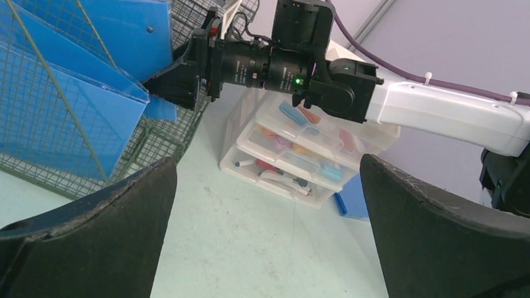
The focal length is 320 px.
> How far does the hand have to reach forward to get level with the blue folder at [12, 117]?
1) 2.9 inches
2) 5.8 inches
2)
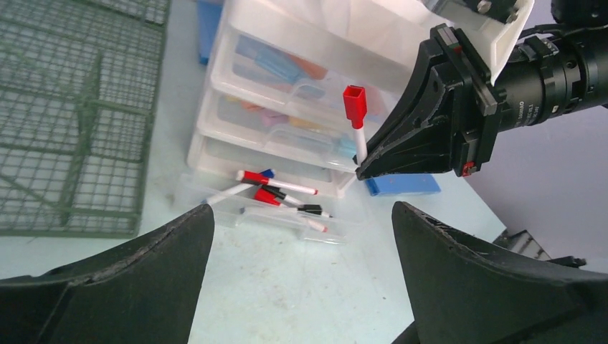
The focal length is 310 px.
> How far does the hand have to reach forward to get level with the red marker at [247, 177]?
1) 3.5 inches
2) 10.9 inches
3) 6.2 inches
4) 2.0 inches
3)
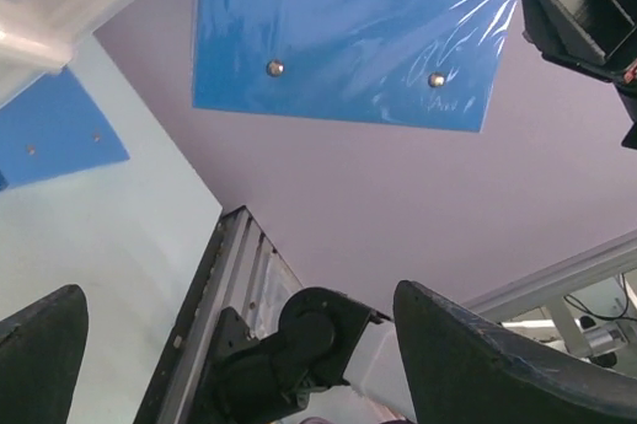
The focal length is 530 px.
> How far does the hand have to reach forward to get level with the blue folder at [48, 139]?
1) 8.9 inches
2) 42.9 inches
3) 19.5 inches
1)
